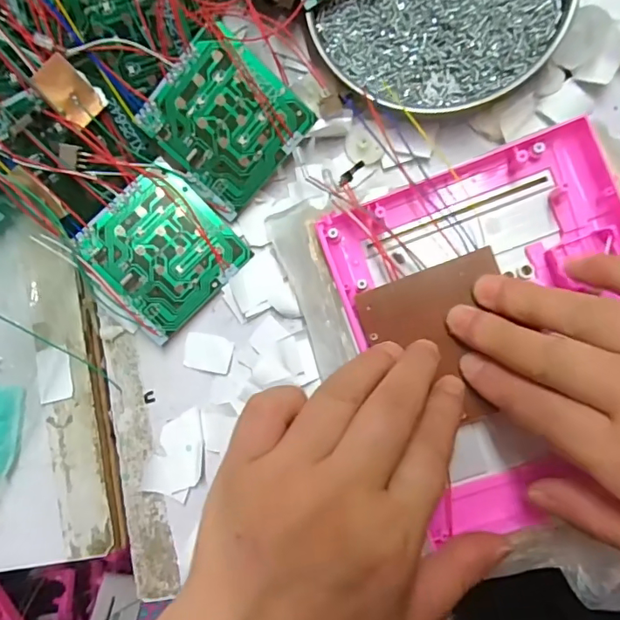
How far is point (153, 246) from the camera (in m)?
0.276
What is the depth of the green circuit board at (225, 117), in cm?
26.7
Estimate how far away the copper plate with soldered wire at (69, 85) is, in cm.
25.1
